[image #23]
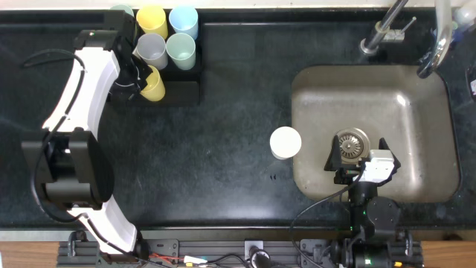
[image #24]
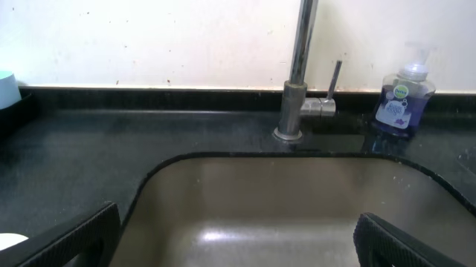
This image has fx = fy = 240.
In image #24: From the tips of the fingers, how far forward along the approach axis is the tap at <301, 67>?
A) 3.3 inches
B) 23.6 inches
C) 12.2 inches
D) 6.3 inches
C)
